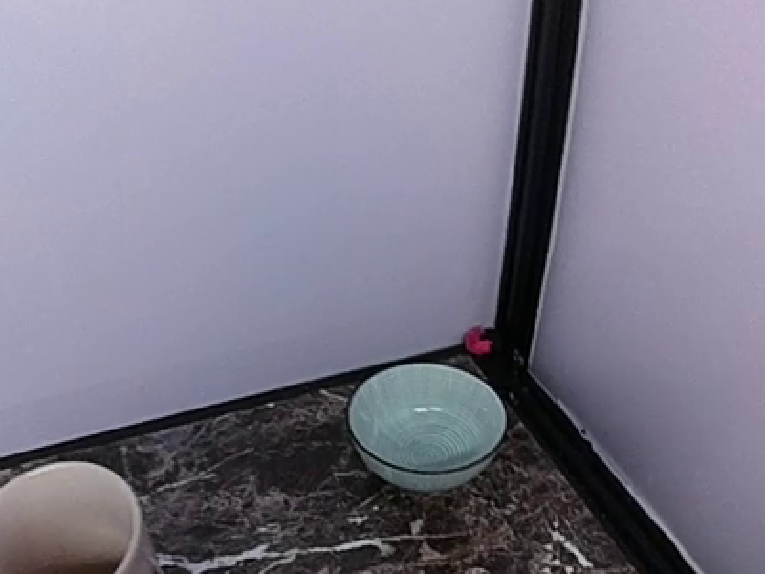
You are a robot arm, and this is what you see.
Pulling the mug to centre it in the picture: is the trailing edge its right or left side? left
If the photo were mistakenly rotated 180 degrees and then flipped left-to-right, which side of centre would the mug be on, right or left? left
